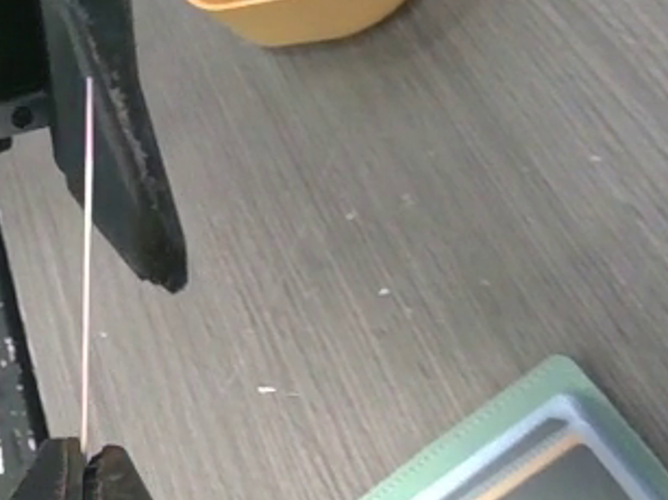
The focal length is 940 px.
how far away is pixel [270, 192] from the camera in this shot
[1] 28 inches
[2] 8 inches
[3] 15 inches
Answer: 3
Is it the case that pixel [151, 357] is closer to the camera than pixel [423, 416]?
[1] No
[2] Yes
Answer: 1
Is pixel [440, 188] set back farther from the camera than pixel [527, 479]?
[1] No
[2] Yes
Answer: 2
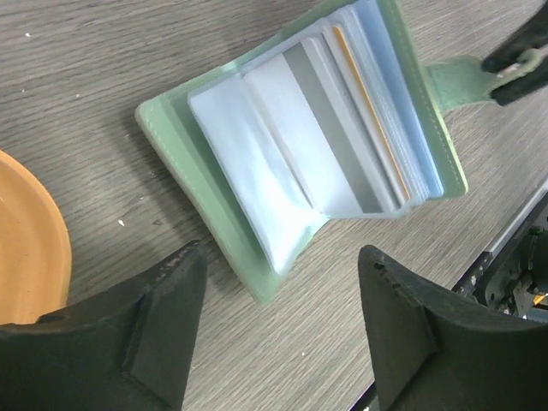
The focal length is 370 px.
how far away is pixel [222, 158] from the camera in this shot
[1] 3 inches
[2] 6 inches
[3] 12 inches
[4] 22 inches
Answer: 2
Is it the case that pixel [124, 291] is closer to the camera than pixel [544, 223]?
[1] Yes
[2] No
Answer: 1
Is pixel [56, 116] set back farther from the camera than pixel [318, 322]?
[1] No
[2] Yes
Answer: 1
